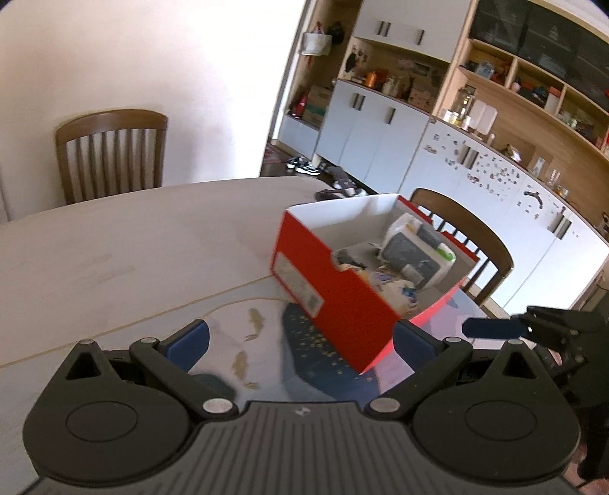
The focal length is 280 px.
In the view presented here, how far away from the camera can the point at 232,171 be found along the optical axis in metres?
1.368

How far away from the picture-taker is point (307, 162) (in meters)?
2.720

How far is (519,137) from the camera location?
1.533 metres

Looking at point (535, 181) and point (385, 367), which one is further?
point (535, 181)

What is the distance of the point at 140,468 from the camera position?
3.5 centimetres

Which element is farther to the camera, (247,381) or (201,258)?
(201,258)

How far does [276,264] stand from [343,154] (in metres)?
2.322

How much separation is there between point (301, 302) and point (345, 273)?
0.326 ft

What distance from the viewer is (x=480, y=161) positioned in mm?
1615

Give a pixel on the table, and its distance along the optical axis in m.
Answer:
(113, 248), 0.369 m

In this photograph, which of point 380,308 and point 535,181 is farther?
point 535,181

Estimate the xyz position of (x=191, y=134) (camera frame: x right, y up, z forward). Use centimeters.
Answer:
(-48.2, 51.7, 109.6)

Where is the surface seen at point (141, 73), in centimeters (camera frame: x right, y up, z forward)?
(-59.7, 66.5, 77.2)

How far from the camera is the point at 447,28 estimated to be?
1.397m

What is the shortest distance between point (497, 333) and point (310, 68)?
323.7 cm

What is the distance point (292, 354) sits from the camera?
12.96 inches

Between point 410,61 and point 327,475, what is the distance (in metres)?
2.834

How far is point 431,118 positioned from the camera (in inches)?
70.53
